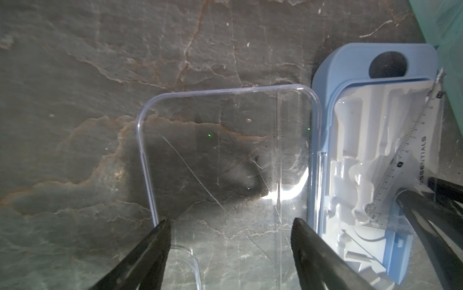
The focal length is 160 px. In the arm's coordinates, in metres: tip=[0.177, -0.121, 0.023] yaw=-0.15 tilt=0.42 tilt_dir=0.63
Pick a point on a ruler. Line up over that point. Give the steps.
Ruler: at (410, 150)
Where the gripper would land: (224, 216)
Offset right in the picture ≈ 0.129 m
Offset up in the picture ≈ 0.040 m
Picture right, in the arm's axes = (cos(yaw), sin(yaw)) = (cos(-0.15), sin(-0.15)) = (0.989, -0.149)
Picture up, in the arm's axes = (-sin(yaw), cos(yaw)) = (0.149, 0.989)
Move = offset right × picture right + offset up × picture up = 0.129 × (0.989, -0.149) + 0.040 × (0.149, 0.989) = (0.134, 0.020) m
Target = tip + move = (0.177, -0.121) + (0.134, 0.020) = (0.311, -0.101) m
Distance to move = √(0.134² + 0.020²) = 0.135 m
Already lined up (within 0.02 m)? 0.135 ≥ 0.02, so no
